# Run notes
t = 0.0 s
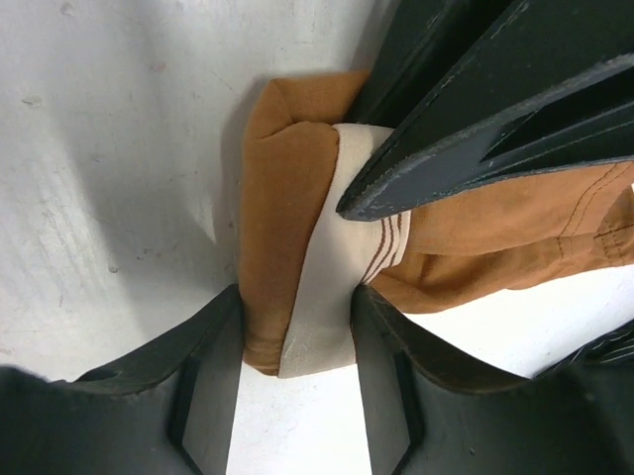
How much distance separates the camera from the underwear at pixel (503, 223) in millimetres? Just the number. 150
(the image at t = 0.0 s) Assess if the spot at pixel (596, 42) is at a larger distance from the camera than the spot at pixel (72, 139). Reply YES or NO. NO
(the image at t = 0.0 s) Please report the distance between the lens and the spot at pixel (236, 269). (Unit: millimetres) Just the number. 143
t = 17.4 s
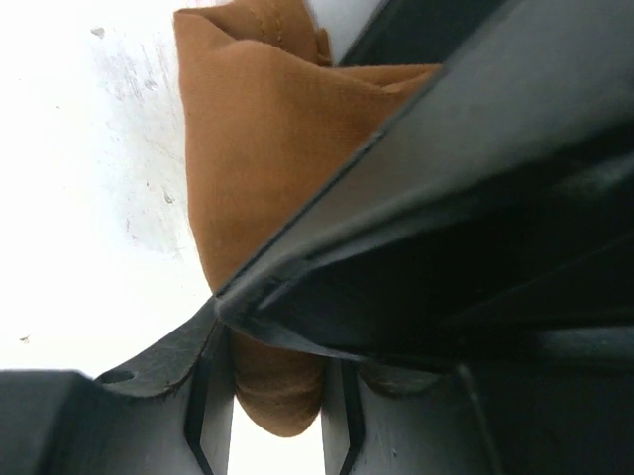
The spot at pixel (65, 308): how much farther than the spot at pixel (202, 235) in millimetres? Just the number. 59
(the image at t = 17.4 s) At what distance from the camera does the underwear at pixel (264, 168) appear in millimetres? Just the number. 82
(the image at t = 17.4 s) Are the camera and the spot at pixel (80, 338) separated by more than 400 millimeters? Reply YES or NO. NO
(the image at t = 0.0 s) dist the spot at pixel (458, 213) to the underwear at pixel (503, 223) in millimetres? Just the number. 19
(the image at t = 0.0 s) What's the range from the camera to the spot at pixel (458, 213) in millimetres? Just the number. 144
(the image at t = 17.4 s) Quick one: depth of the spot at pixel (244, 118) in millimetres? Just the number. 76
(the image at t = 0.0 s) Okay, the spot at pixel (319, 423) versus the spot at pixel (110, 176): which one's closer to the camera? spot at pixel (110, 176)
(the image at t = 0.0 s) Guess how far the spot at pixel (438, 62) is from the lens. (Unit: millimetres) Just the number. 95
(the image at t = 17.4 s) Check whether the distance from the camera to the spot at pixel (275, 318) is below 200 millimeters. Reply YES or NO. YES
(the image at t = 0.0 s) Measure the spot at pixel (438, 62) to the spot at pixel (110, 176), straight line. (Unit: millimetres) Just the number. 83
